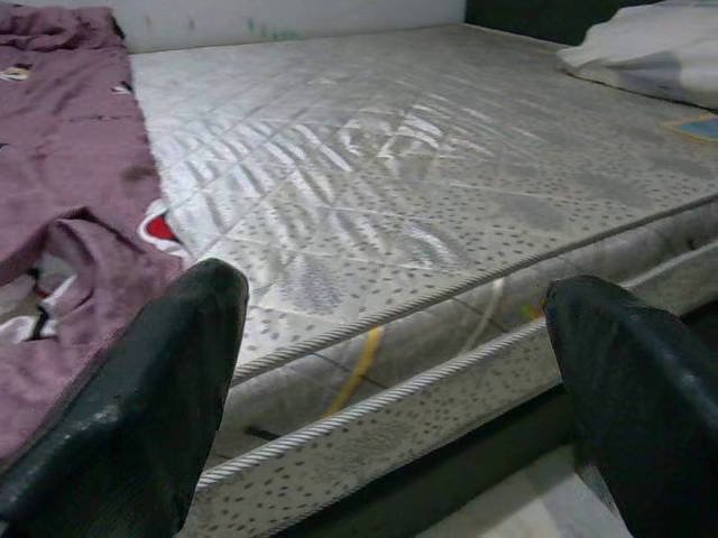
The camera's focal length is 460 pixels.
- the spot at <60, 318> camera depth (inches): 13.9
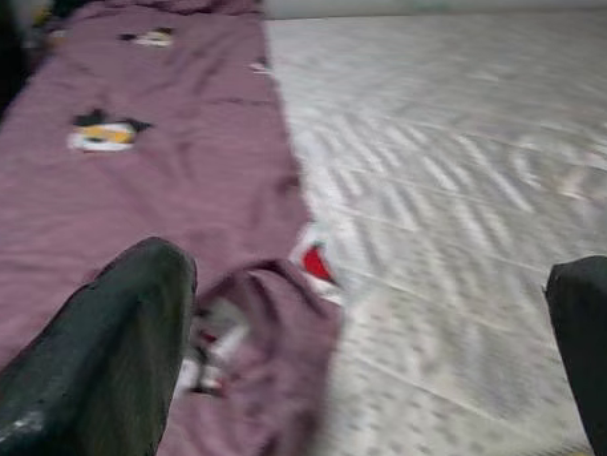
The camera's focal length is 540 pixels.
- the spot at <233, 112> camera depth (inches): 33.7
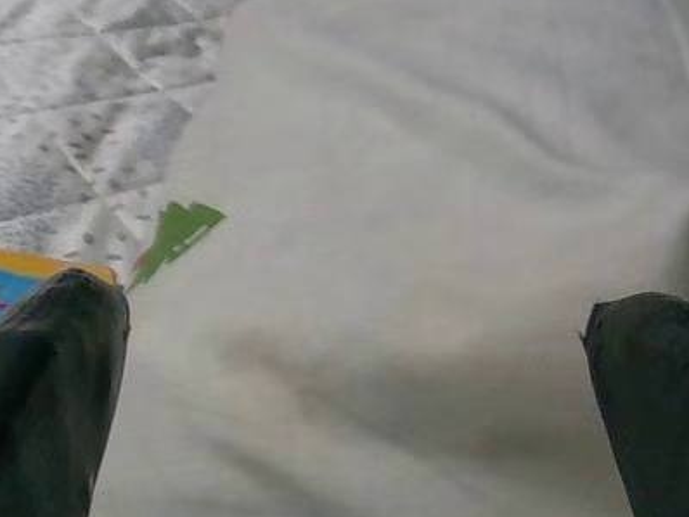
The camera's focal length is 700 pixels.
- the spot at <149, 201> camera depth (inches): 15.9
